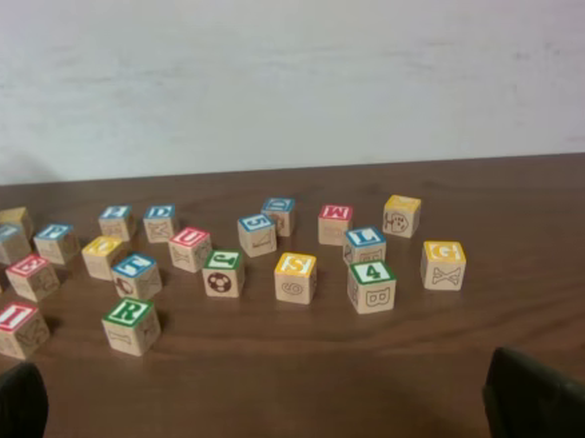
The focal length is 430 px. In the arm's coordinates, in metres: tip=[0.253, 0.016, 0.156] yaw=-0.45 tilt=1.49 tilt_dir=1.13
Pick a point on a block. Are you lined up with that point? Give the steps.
Block: pixel (131, 322)
Where the gripper would land if lowered vertically: below the image
Error right in the image ≈ -0.105 m
Error up in the image ≈ 0.181 m
Image right, in the arm's axes = (cos(yaw), sin(yaw)) = (cos(-0.45), sin(-0.45)) = (0.900, -0.435)
Image up, in the arm's axes = (-sin(yaw), cos(yaw)) = (0.435, 0.900)
Move = error right × image right + error up × image up = -0.105 × (0.900, -0.435) + 0.181 × (0.435, 0.900) = (-0.016, 0.209) m
Target = tip + move = (0.253, 0.016) + (-0.016, 0.209) = (0.237, 0.225) m
Distance to move = √((-0.016)² + 0.209²) = 0.210 m
Lined up (within 0.02 m)? 0.210 ≥ 0.02, so no
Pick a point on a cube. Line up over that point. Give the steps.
Cube: pixel (442, 258)
Where the gripper would land if lowered vertically: below the image
Error right in the image ≈ 0.141 m
Error up in the image ≈ 0.237 m
Image right, in the arm's axes = (cos(yaw), sin(yaw)) = (cos(-0.45), sin(-0.45)) = (0.900, -0.435)
Image up, in the arm's axes = (-sin(yaw), cos(yaw)) = (0.435, 0.900)
Move = error right × image right + error up × image up = 0.141 × (0.900, -0.435) + 0.237 × (0.435, 0.900) = (0.230, 0.152) m
Target = tip + move = (0.253, 0.016) + (0.230, 0.152) = (0.483, 0.168) m
Distance to move = √(0.230² + 0.152²) = 0.276 m
Lined up already (within 0.02 m)? 0.276 ≥ 0.02, so no
